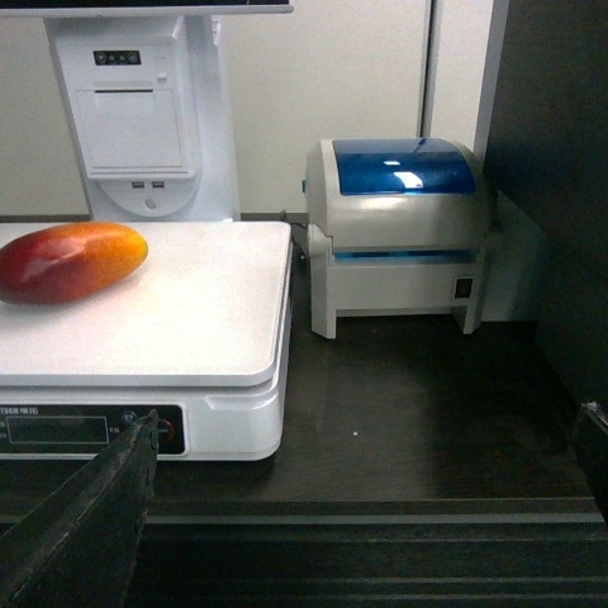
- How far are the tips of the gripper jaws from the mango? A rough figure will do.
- Around 344 mm to the mango.
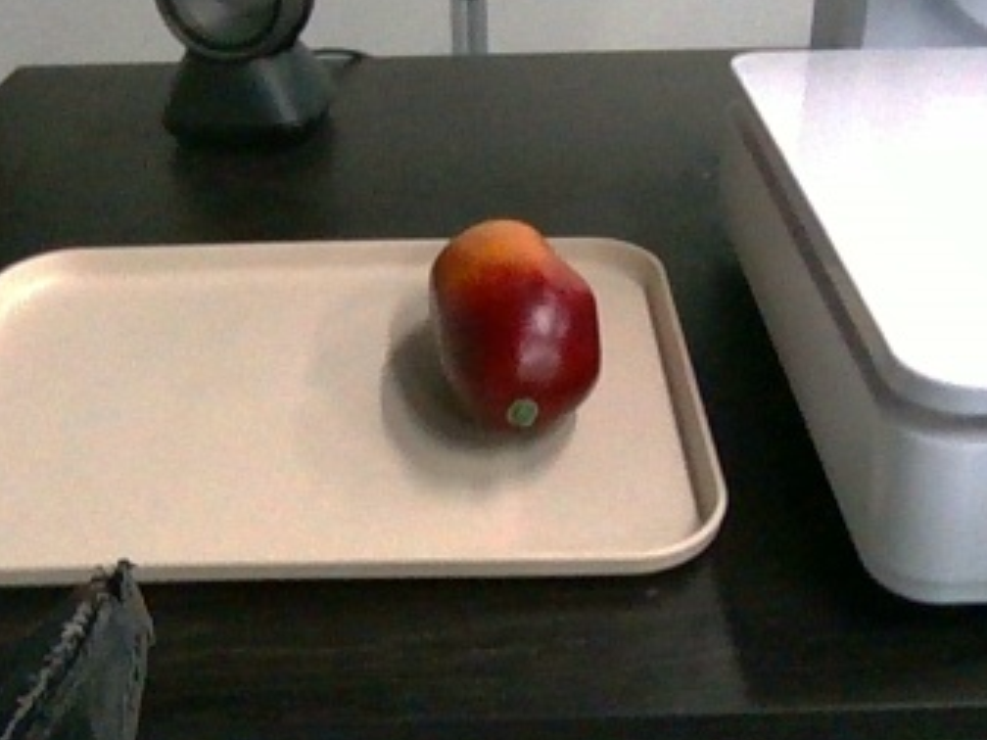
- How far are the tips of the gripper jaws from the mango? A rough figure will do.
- Around 316 mm to the mango.
